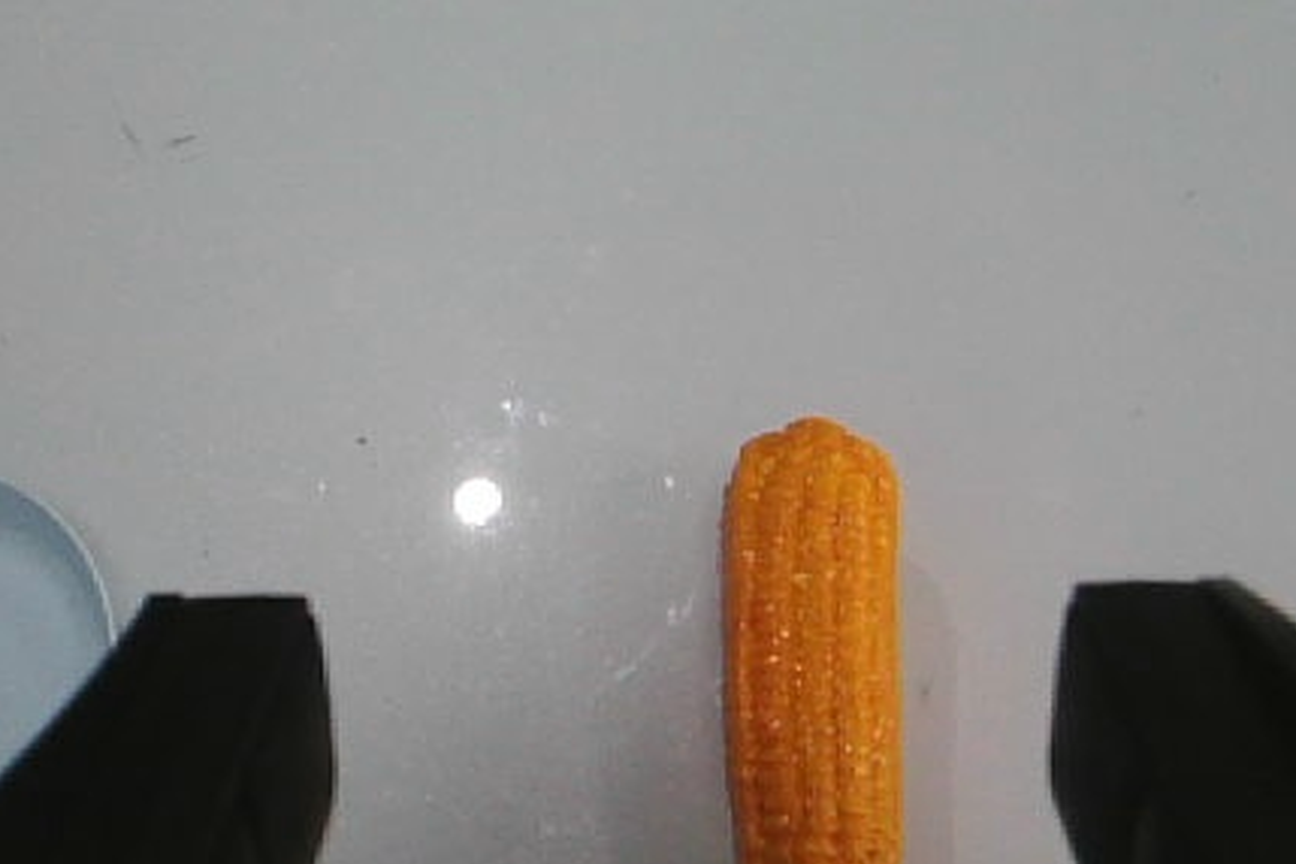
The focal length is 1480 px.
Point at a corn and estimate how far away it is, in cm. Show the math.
Position in the image: (811, 496)
Endpoints: (726, 711), (898, 708)
Apparent size = sqrt((898 - 726)^2 + (711 - 708)^2) = 172 px
Physical size ≈ 4.0 cm
Distance from the camera = focal length * physical size / apparent size = 1480 * 4.0 / 172 = 34.4 cm
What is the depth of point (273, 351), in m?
0.479
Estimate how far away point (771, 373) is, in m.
0.450
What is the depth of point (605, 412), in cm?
44.9
